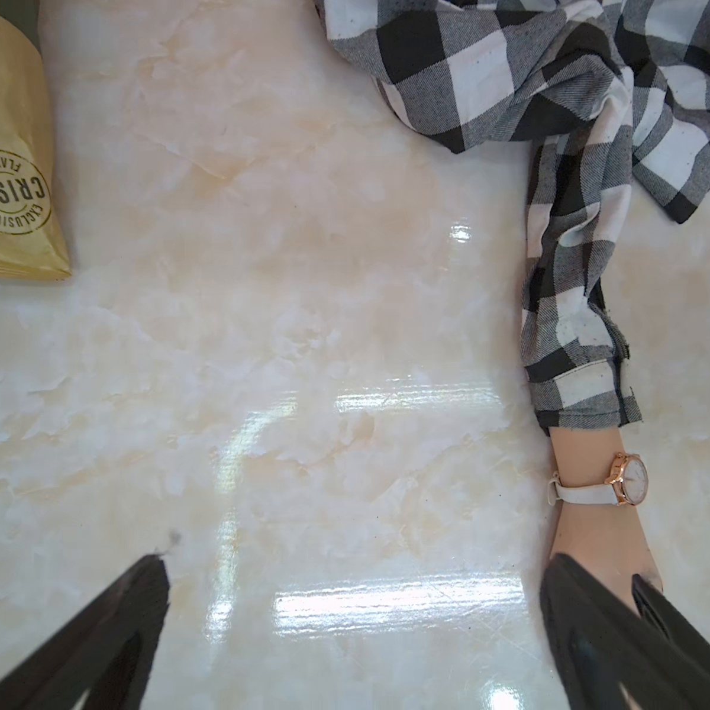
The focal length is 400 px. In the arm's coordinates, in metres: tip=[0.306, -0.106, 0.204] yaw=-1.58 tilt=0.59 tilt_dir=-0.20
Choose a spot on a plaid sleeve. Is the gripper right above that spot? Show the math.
Plaid sleeve: at (549, 72)
Going straight down, the gripper lands at: (329, 455)
Offset right in the picture: about 0.134 m
Offset up in the picture: about 0.227 m
Picture right, in the arm's axes = (cos(yaw), sin(yaw)) = (cos(-1.58), sin(-1.58)) = (-0.009, -1.000)
Picture up, in the arm's axes = (-sin(yaw), cos(yaw)) = (1.000, -0.009)
Move = offset right * picture right + offset up * picture up = 0.134 * (-0.009, -1.000) + 0.227 * (1.000, -0.009) = (0.226, -0.136) m
Target = tip + move = (0.306, -0.106) + (0.226, -0.136) = (0.532, -0.242) m
Length of the move = sqrt(0.226^2 + (-0.136)^2) = 0.264 m
Lined up (within 0.02 m)? 0.264 >= 0.02, so no
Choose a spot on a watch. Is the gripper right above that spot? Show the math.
Watch: at (623, 489)
Going straight down, the gripper lands at: (329, 455)
Offset right in the picture: about 0.189 m
Offset up in the picture: about -0.018 m
Picture right, in the arm's axes = (cos(yaw), sin(yaw)) = (cos(-1.58), sin(-1.58)) = (-0.009, -1.000)
Picture up, in the arm's axes = (-sin(yaw), cos(yaw)) = (1.000, -0.009)
Move = offset right * picture right + offset up * picture up = 0.189 * (-0.009, -1.000) + (-0.018) * (1.000, -0.009) = (-0.020, -0.189) m
Target = tip + move = (0.306, -0.106) + (-0.020, -0.189) = (0.286, -0.295) m
Length of the move = sqrt((-0.020)^2 + (-0.189)^2) = 0.190 m
Lined up (within 0.02 m)? 0.190 >= 0.02, so no
